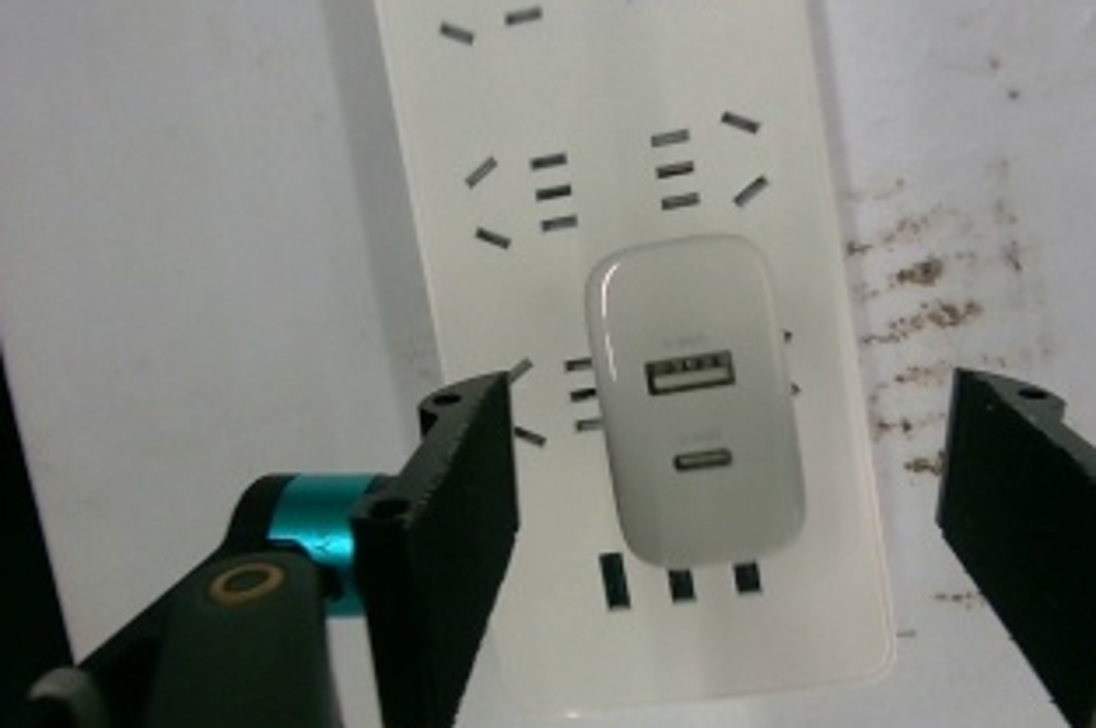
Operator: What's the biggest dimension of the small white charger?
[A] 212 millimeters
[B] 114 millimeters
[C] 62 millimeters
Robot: C
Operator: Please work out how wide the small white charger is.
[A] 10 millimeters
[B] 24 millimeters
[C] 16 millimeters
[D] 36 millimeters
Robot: D
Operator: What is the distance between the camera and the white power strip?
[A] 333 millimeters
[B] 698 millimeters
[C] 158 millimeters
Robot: C
